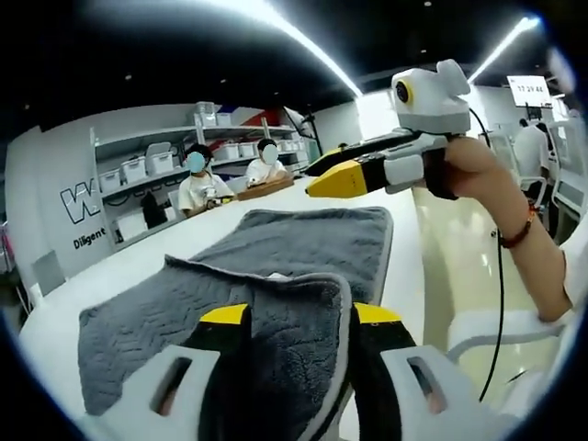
How distant is the surface at [296, 378] from the surface at [269, 331]?
Answer:
1.9 inches
the depth at the surface at [257, 61]?
Answer:
90.6 inches
Find the distance between the surface at [269, 331] and the camera.
Answer:
4.8 inches
